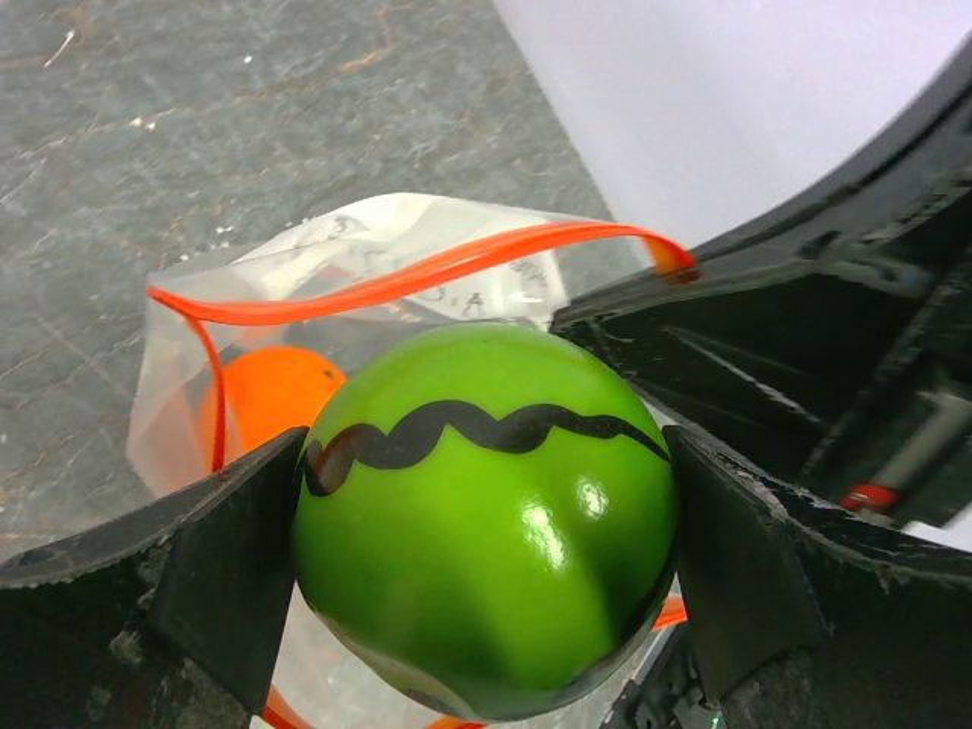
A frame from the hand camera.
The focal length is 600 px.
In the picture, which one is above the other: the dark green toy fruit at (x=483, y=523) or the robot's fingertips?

The robot's fingertips.

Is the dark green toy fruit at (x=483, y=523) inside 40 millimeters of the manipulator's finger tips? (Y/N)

N.

